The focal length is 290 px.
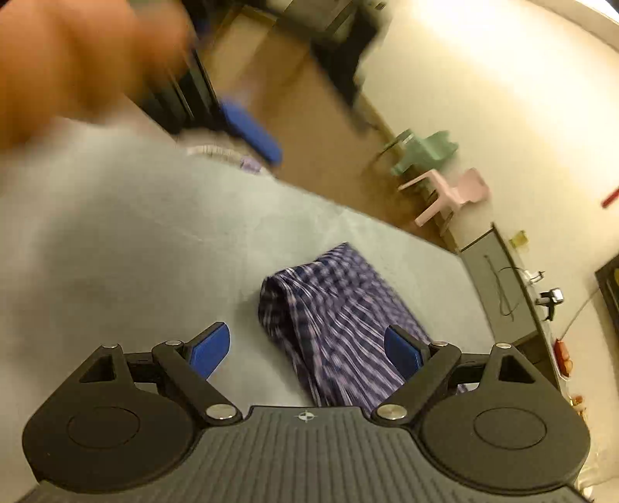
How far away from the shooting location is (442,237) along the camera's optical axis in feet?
5.970

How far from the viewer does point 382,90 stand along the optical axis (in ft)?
8.116

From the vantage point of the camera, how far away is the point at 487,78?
1593 mm

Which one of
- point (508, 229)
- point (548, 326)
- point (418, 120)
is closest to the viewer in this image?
point (548, 326)

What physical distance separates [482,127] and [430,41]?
123.1cm

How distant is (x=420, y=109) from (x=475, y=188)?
954 millimetres

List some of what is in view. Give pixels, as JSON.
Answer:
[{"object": "table", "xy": [135, 252]}]

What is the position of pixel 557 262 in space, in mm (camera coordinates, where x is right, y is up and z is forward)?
(1436, 1, 1215)

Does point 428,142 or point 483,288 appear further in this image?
point 428,142

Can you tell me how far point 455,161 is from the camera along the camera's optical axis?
183.6 centimetres

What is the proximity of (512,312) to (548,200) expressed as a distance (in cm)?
76.9

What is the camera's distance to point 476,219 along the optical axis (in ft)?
5.526

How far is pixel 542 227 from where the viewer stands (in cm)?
131.3

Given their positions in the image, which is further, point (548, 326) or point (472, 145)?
point (472, 145)

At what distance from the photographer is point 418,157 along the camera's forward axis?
6.031 ft

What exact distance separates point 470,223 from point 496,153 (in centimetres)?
53.8

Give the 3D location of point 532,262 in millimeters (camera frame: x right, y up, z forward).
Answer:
(1329, 3, 1354)

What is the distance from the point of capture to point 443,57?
6.259 feet
